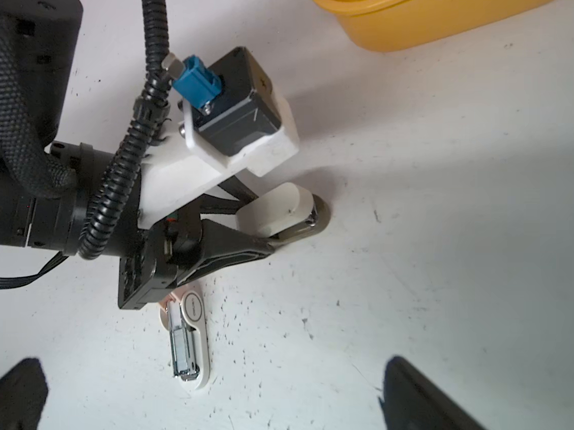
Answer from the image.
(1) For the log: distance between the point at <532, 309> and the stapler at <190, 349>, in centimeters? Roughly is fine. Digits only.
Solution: 21
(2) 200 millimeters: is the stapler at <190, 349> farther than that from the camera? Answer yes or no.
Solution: Yes
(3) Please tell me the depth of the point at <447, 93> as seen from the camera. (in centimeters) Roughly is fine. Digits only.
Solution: 24
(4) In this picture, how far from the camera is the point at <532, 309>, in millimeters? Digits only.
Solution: 201
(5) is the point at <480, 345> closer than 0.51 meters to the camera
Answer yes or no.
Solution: Yes
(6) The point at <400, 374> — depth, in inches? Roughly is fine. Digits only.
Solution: 4
